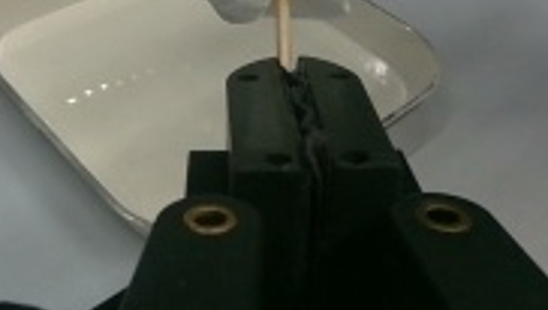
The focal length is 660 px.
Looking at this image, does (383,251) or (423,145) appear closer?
(383,251)

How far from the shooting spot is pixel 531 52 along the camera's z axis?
1.012 feet

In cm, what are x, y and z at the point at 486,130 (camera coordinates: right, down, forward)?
(8.5, -1.0, 26.9)

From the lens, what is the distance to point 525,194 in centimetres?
24.9

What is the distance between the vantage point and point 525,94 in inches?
11.29

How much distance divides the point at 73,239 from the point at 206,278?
6.22 inches

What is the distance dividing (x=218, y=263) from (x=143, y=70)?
0.209 meters

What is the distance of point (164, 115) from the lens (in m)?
0.249

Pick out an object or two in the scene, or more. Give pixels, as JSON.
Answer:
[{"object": "wooden skewer", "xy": [281, 28]}]

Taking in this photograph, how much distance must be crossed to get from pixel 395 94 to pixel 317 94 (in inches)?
7.28

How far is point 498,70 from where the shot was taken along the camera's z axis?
29.6 centimetres

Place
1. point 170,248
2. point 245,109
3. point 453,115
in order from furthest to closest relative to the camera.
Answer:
point 453,115, point 245,109, point 170,248

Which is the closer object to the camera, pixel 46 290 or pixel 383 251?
pixel 383 251

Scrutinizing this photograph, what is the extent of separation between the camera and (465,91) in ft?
0.931

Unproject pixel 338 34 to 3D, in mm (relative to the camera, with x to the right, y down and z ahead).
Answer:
(29, -55, 296)

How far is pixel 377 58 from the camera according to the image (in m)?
0.286

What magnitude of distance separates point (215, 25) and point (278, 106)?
0.678 ft

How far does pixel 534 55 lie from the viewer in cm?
30.8
